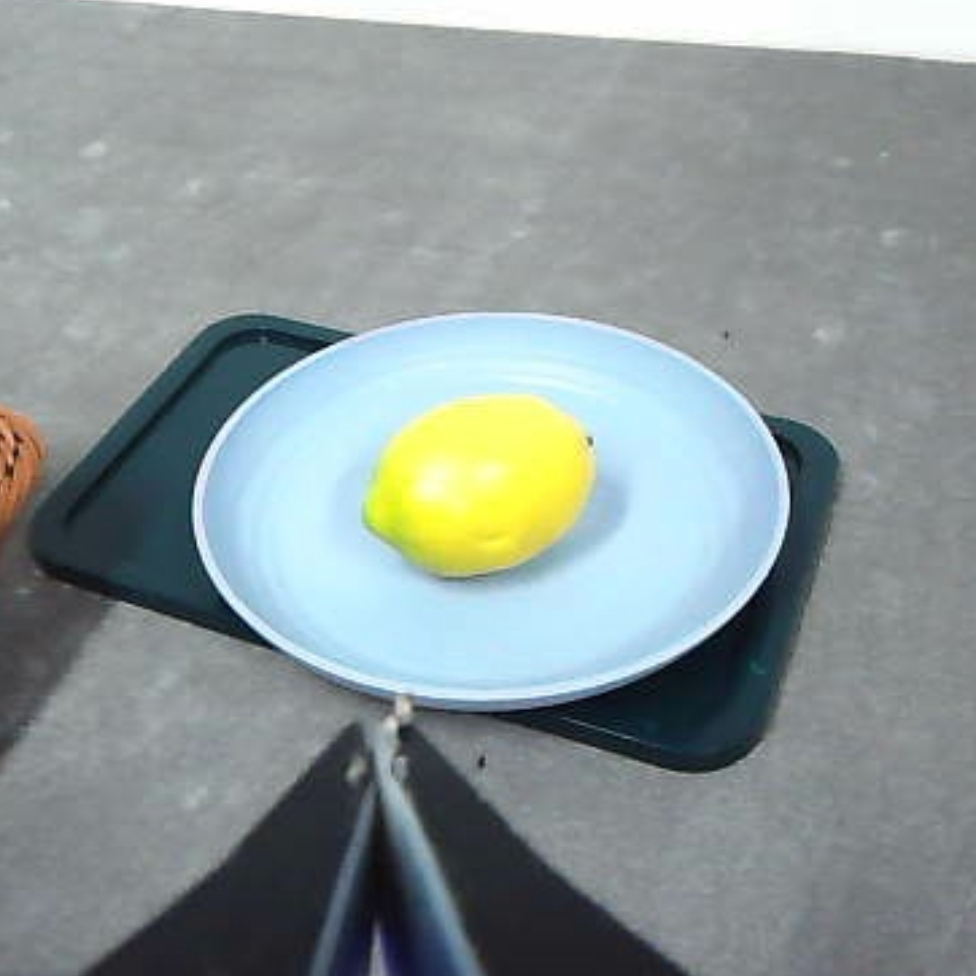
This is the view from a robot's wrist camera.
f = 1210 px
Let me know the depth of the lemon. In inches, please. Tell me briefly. About 14.6 in.
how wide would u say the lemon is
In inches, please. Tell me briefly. roughly 2.8 in
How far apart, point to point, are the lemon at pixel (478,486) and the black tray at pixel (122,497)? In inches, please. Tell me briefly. Somewhere around 6.1 in.
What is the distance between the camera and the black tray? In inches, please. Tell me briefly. Maybe 18.1 in.
